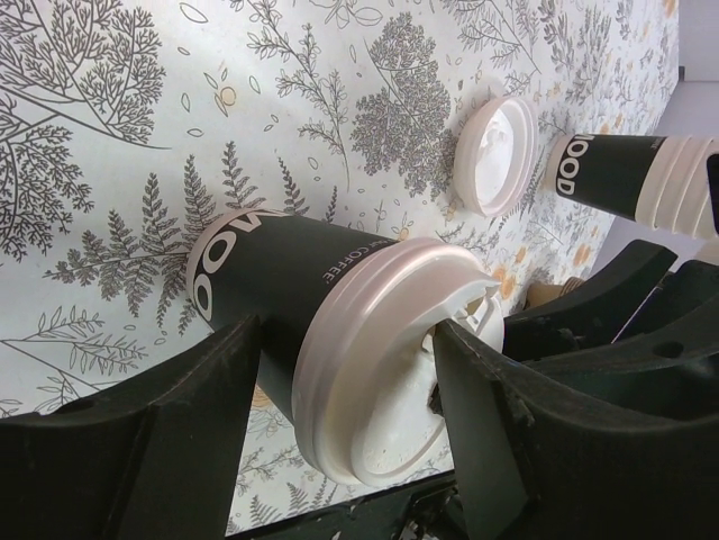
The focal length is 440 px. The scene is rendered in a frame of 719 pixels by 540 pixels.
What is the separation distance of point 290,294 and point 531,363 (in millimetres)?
92

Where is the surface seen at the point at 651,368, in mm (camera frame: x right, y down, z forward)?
(100, 31, 146)

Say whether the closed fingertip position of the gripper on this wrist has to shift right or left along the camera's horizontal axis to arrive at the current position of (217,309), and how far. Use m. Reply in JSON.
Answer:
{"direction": "left", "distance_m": 0.053}

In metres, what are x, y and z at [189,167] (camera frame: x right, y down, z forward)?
(-0.068, -0.045, 0.185)

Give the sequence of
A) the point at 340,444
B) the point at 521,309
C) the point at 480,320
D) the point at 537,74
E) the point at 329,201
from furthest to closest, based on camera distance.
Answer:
the point at 521,309
the point at 537,74
the point at 329,201
the point at 480,320
the point at 340,444

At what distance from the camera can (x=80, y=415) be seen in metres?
0.064

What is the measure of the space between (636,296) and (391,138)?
157 mm

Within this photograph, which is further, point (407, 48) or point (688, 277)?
point (407, 48)

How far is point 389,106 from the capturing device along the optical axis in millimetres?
259

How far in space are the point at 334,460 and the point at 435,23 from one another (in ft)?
0.823

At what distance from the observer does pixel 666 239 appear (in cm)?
73.6

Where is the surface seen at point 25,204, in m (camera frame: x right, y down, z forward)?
(-0.110, -0.024, 0.148)

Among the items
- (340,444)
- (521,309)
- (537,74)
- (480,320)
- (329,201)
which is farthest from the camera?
(521,309)

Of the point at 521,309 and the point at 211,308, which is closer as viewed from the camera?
the point at 211,308

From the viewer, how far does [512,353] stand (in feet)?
0.650

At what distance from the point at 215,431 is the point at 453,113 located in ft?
0.902

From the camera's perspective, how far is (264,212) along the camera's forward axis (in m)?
0.207

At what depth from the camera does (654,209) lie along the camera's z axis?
394 mm

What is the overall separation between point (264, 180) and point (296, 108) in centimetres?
3.8

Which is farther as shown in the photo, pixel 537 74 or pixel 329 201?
pixel 537 74

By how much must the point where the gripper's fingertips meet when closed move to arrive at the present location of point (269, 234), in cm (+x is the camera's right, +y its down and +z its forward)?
(-3.1, -3.4, 2.8)

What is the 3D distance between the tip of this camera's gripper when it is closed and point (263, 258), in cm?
4.3

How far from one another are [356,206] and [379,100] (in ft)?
0.202

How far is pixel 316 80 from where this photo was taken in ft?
0.706

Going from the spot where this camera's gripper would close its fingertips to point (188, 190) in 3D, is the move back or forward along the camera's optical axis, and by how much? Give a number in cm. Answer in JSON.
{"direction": "forward", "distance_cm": 3.9}

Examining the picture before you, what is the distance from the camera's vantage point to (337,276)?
0.141m

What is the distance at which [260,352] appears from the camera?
5.71 inches
